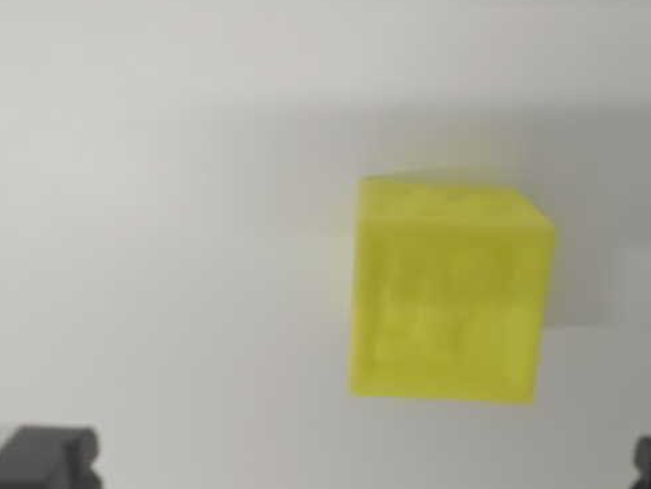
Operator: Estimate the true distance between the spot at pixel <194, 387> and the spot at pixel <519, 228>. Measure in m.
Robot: Close to 0.136 meters.
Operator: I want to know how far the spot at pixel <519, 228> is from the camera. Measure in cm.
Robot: That's 18.4 centimeters.
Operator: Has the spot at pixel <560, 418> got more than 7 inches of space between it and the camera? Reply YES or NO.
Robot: YES
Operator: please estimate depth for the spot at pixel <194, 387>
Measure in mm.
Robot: 254 millimeters or so.
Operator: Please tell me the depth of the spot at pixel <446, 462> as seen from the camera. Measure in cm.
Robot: That's 25.6 centimeters.
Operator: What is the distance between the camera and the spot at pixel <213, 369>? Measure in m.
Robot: Roughly 0.252 meters from the viewpoint.
